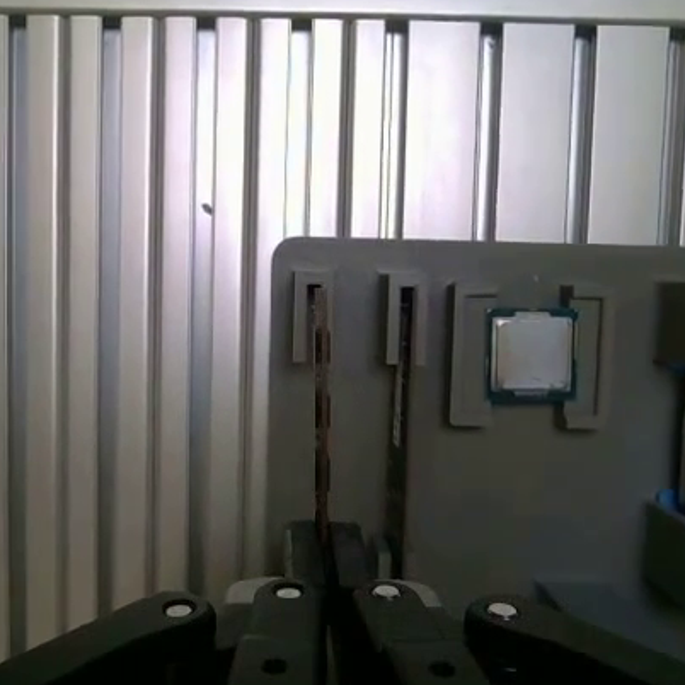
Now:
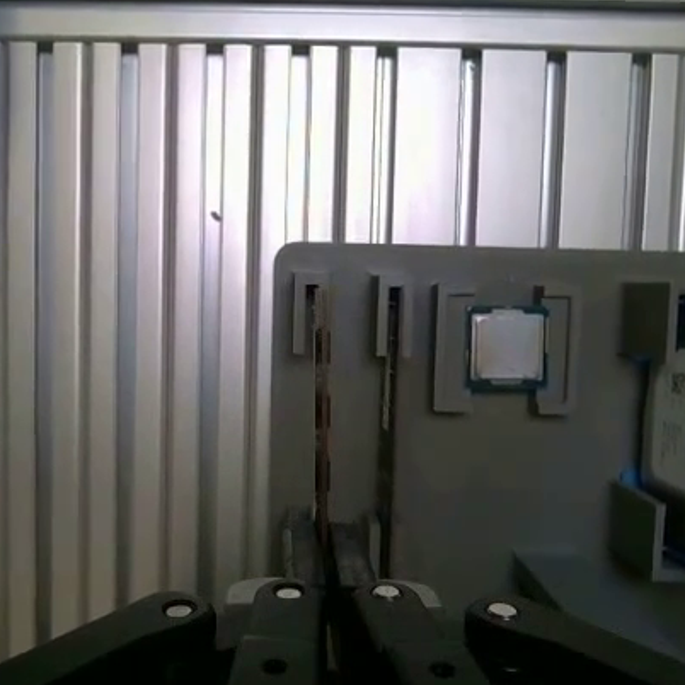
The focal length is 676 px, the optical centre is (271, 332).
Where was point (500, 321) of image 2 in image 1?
[523, 325]
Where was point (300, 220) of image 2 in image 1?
[301, 213]
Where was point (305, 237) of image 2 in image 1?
[306, 232]
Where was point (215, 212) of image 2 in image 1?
[207, 203]
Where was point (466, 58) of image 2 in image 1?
[484, 33]
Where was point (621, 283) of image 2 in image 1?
[657, 283]
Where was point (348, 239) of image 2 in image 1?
[354, 233]
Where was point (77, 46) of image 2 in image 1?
[54, 20]
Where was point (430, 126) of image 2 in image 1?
[445, 109]
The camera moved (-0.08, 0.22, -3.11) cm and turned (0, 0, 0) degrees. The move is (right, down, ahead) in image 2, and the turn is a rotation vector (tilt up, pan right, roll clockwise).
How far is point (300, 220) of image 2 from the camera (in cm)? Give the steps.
Same point in image 1: (301, 213)
Lens distortion: small
With the camera's turn undone = (301, 213) rotated by (0, 0, 0) degrees = (301, 213)
Disparity in y = 213 − 220 = -7 px, too small to triangulate
Depth by eye ≈ 31.4 cm
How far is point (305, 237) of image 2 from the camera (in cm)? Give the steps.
Same point in image 1: (306, 232)
Lens distortion: small
With the camera's turn undone = (306, 232) rotated by (0, 0, 0) degrees = (306, 232)
Disparity in y = 232 − 237 = -5 px, too small to triangulate
Depth by eye ≈ 31.4 cm
